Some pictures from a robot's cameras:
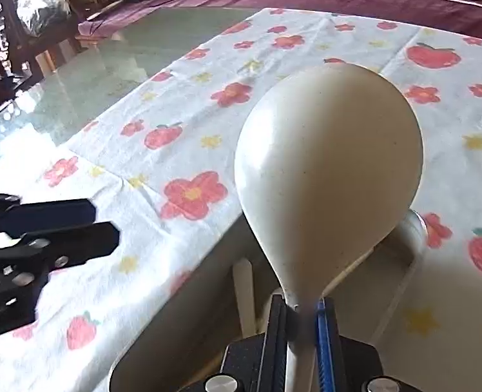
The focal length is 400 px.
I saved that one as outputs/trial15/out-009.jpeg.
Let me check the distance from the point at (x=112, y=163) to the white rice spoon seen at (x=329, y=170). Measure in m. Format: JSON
{"result_m": 0.410}
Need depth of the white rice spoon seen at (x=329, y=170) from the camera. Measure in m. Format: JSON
{"result_m": 0.094}
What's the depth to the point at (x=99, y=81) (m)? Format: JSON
{"result_m": 0.670}
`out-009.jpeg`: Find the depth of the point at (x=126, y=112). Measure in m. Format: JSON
{"result_m": 0.548}
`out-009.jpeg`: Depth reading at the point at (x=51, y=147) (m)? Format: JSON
{"result_m": 0.539}
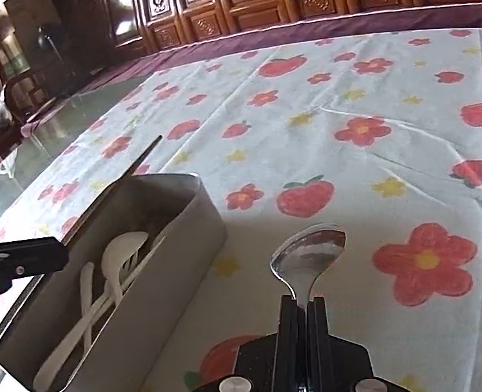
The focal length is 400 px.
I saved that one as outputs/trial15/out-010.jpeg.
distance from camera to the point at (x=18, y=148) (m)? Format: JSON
{"result_m": 0.923}
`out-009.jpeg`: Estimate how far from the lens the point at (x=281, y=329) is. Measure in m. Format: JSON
{"result_m": 0.101}
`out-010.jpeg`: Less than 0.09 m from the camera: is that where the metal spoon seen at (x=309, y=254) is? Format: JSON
{"result": false}
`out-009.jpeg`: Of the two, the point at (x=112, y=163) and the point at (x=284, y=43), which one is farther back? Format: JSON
{"result": "point at (x=284, y=43)"}
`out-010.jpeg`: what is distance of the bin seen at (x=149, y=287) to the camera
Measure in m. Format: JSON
{"result_m": 0.254}
